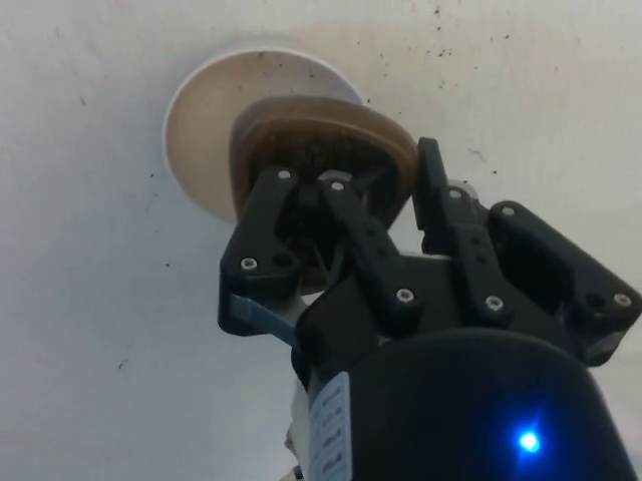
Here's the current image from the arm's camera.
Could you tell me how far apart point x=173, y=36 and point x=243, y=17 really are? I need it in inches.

1.7

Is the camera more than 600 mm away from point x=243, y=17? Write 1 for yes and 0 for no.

0

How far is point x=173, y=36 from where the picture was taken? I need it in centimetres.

35.3

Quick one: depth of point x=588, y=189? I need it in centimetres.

43.5

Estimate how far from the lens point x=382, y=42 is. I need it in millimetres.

360

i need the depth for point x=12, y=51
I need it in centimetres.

35.4

